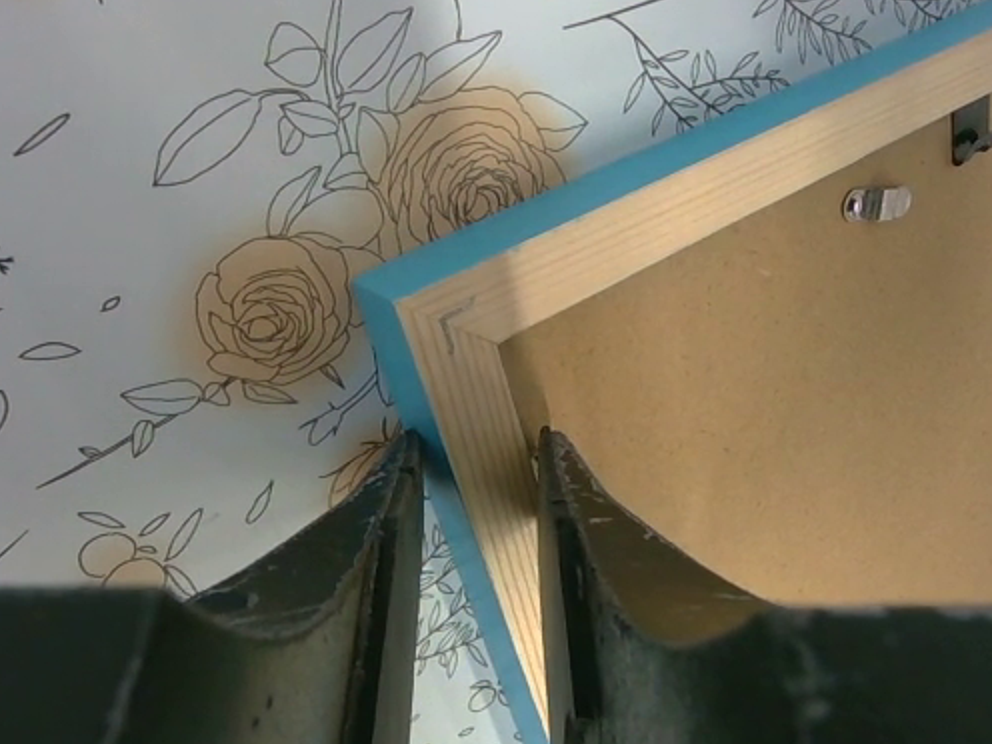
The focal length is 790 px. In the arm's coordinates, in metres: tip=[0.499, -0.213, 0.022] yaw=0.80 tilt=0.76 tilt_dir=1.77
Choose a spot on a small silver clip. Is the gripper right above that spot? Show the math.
Small silver clip: at (871, 205)
Spot straight below the gripper: (479, 455)
Error right in the image ~ 0.100 m
Error up in the image ~ 0.043 m
Image right, in the arm's axes = (cos(yaw), sin(yaw)) = (cos(0.80), sin(0.80)) = (0.697, 0.717)
Image up, in the arm's axes = (-sin(yaw), cos(yaw)) = (-0.717, 0.697)
Move = error right * image right + error up * image up = 0.100 * (0.697, 0.717) + 0.043 * (-0.717, 0.697) = (0.039, 0.102) m
Goal = tip + move = (0.499, -0.213) + (0.039, 0.102) = (0.538, -0.111) m
Length of the move = sqrt(0.039**2 + 0.102**2) = 0.109 m
Lined up (within 0.02 m)? 0.109 >= 0.02, so no
